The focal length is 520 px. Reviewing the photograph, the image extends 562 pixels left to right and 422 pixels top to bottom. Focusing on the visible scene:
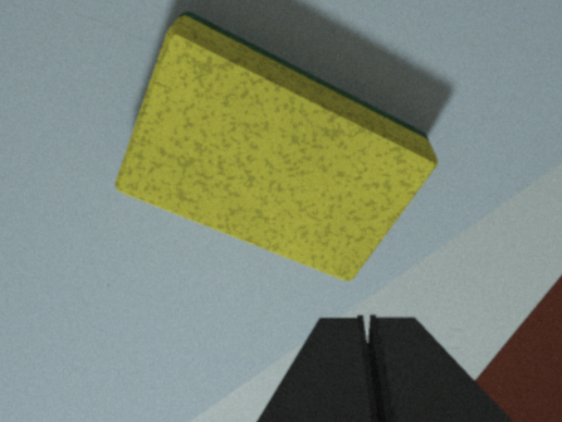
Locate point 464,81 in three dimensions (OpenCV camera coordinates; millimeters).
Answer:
(74, -52, 207)

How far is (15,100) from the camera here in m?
0.220

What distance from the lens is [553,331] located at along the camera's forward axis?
5.130 feet

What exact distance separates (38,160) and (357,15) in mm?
148

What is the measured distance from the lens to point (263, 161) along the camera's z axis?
0.203 meters

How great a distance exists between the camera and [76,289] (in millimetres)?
275

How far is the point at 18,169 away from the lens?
23.7 cm

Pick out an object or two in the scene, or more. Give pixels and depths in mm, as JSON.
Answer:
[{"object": "sponge", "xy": [269, 151], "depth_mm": 200}]

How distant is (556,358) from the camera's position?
1.629 meters

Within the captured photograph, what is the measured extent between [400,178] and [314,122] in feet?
0.135

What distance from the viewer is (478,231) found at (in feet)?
0.809

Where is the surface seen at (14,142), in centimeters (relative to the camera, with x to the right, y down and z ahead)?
(-11.2, -2.8, 23.0)

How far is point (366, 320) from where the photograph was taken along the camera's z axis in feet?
0.924

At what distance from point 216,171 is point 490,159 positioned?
0.391 feet

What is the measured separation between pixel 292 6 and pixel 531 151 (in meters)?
0.119
